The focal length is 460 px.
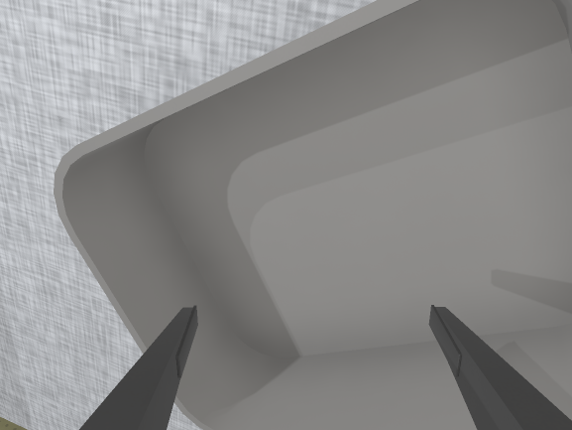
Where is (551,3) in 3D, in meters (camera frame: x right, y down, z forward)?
(0.108, -0.085, 0.187)

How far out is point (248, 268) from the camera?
303mm

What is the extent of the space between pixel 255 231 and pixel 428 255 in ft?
0.341

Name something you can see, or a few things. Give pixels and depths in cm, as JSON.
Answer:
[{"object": "bin", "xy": [372, 215], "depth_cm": 25.6}]

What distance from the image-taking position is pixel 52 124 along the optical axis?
312 mm

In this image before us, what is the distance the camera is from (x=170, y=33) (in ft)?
0.834

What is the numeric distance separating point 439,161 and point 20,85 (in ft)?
0.879

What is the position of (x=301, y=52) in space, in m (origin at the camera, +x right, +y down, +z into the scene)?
(0.006, -0.057, 0.162)

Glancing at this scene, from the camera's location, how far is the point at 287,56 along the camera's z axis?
16.4cm

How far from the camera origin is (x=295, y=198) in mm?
268

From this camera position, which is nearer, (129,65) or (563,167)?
(563,167)

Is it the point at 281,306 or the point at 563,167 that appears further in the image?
the point at 281,306

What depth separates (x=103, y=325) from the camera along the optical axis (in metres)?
0.388

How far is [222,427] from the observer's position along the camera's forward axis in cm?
27.9

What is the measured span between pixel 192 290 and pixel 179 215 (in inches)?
1.97

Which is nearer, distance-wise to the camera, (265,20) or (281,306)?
(265,20)

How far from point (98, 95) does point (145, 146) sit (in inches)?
1.65

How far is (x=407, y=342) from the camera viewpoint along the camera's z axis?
0.284 metres
